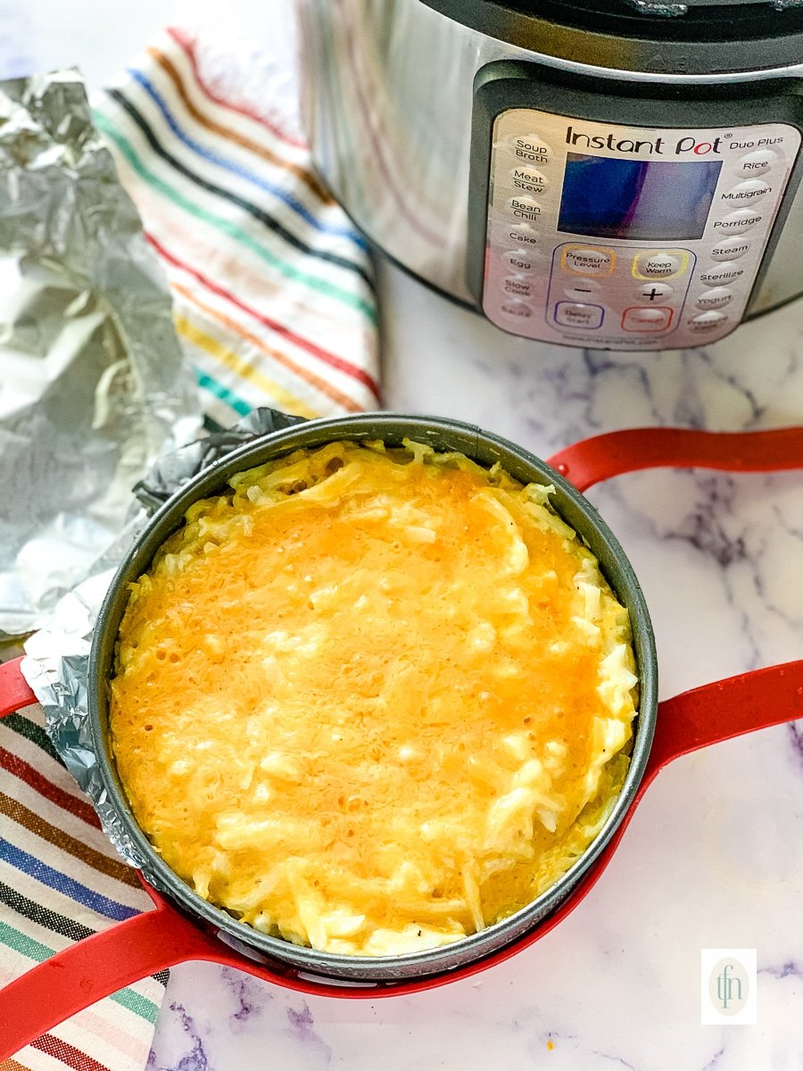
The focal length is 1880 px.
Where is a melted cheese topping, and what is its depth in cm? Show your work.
Position in the image: (373, 700)
Endpoints: (116, 755), (630, 643)
Span in pixels = sqrt((630 - 116)**2 + (755 - 643)**2) = 526 px
Actual span ~ 19.1 cm
Depth = focal length * actual span / span in pixels = 1880 * 19.1 / 526 = 68.3 cm
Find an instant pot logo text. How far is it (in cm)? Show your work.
Position in the image: (644, 145)
Endpoints: (567, 139), (719, 149)
Span in pixels = sqrt((719 - 567)**2 + (149 - 139)**2) = 152 px
Actual span ~ 5.3 cm
Depth = focal length * actual span / span in pixels = 1880 * 5.3 / 152 = 65.6 cm
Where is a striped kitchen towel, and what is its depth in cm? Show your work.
Position in the image: (244, 241)
Endpoints: (144, 52), (334, 411)
Span in pixels = sqrt((334 - 144)**2 + (411 - 52)**2) = 406 px
Actual span ~ 18.2 cm
Depth = focal length * actual span / span in pixels = 1880 * 18.2 / 406 = 84.3 cm
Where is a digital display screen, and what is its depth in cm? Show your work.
Position in the image: (637, 197)
Endpoints: (562, 197), (712, 197)
Span in pixels = 712 - 562 = 150 px
Actual span ~ 5.4 cm
Depth = focal length * actual span / span in pixels = 1880 * 5.4 / 150 = 67.7 cm
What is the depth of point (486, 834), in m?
0.660
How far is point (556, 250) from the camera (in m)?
0.711
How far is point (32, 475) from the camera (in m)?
0.804
